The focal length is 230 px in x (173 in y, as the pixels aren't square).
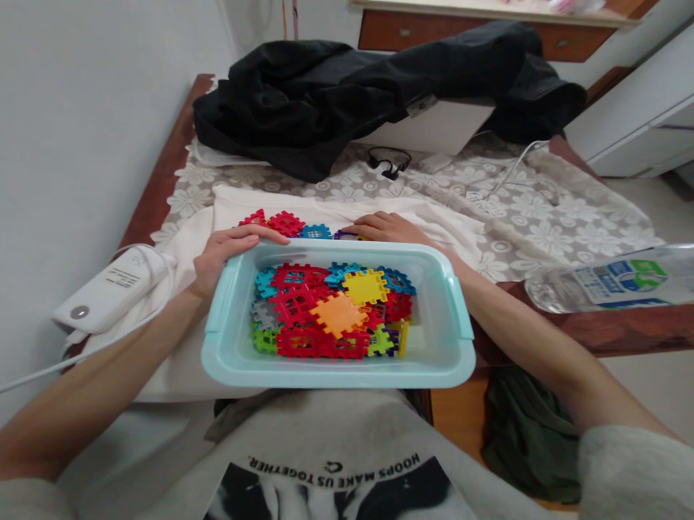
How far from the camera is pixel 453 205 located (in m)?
0.47

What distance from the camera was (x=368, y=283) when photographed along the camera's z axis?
0.28m

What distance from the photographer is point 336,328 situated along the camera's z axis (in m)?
0.24

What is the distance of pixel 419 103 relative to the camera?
39.2 centimetres

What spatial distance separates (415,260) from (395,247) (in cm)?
5.4

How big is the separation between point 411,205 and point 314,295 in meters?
0.31

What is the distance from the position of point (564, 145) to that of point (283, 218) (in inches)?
32.53

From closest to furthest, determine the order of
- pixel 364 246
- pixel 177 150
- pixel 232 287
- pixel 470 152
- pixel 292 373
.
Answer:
1. pixel 292 373
2. pixel 232 287
3. pixel 364 246
4. pixel 177 150
5. pixel 470 152

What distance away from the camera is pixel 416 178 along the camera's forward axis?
49.6 centimetres

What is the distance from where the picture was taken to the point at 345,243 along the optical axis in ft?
0.84

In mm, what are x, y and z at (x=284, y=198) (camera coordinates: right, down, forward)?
(-112, -144, 396)

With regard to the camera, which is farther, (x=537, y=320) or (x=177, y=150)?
(x=177, y=150)

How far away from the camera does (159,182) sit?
1.334 ft

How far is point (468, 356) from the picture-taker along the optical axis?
220 mm

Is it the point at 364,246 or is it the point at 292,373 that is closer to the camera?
the point at 292,373

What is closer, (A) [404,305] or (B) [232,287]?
(B) [232,287]

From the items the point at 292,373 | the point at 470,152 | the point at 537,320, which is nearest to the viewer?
the point at 292,373

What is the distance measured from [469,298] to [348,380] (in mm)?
234

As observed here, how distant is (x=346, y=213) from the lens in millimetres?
411

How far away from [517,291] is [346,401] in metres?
0.39

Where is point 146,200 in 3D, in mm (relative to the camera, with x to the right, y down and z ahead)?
(-372, -147, 392)

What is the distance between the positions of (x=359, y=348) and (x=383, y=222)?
0.23 m

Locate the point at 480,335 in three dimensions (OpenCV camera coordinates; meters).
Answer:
(0.192, 0.144, 0.350)
